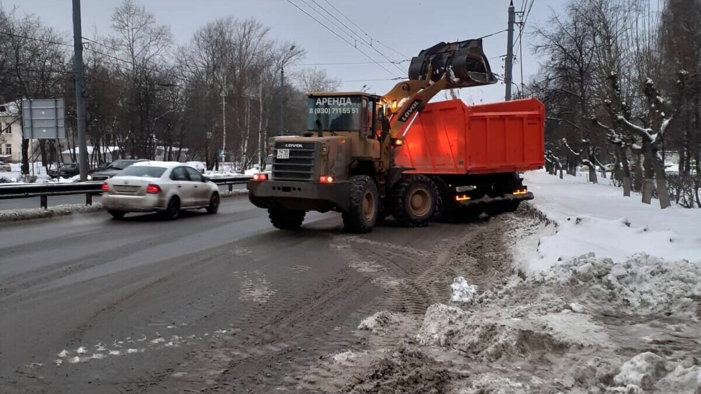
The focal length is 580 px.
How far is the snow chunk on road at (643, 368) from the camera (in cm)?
385.7
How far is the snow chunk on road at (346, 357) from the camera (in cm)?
494.1
